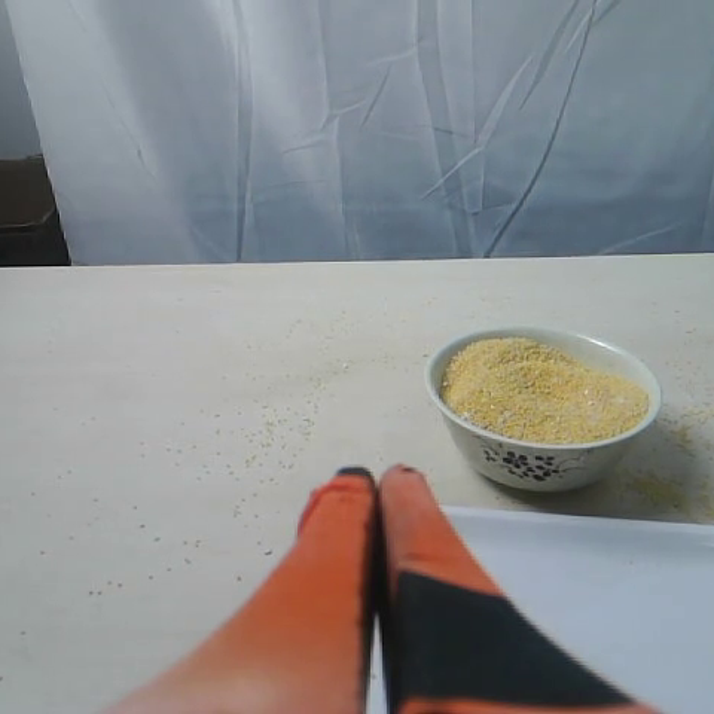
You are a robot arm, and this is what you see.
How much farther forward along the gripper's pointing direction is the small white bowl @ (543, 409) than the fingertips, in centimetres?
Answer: Around 28.4 centimetres
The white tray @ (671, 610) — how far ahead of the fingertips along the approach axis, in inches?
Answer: Around 6.9 inches
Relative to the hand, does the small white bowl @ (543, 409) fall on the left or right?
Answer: Right
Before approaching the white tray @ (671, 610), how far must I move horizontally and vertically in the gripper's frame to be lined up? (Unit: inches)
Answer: Right 5.4 inches; down 6.9 inches
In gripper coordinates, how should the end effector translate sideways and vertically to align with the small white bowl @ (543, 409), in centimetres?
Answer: Right 9.9 centimetres; down 12.6 centimetres
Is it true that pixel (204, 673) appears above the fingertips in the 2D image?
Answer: No
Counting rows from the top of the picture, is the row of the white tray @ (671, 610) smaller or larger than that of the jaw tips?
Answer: Larger
